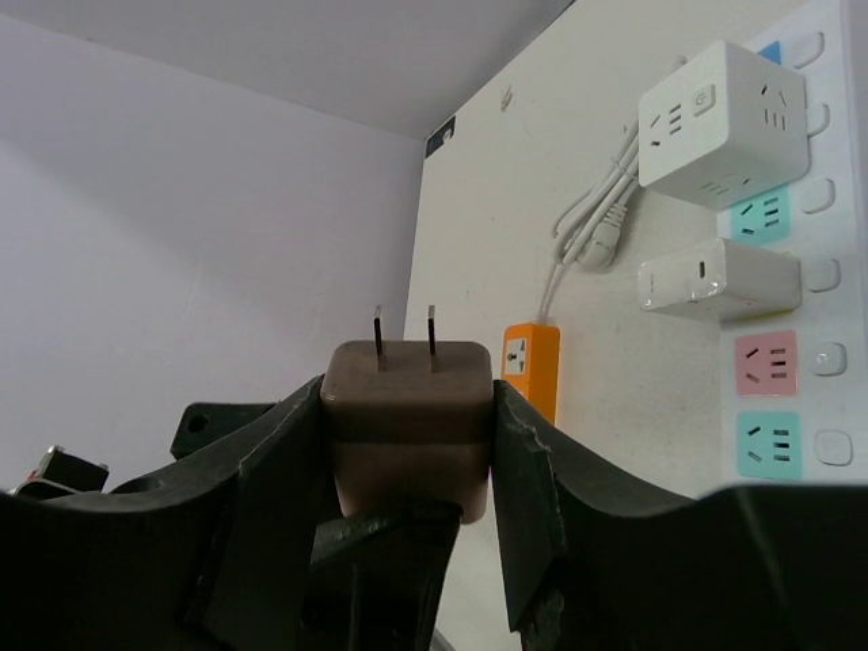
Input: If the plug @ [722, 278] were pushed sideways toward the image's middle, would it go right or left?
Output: Left.
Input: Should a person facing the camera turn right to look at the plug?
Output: No.
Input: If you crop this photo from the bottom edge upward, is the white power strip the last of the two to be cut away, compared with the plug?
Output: No.
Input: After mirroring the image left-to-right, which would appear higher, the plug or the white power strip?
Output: The plug.
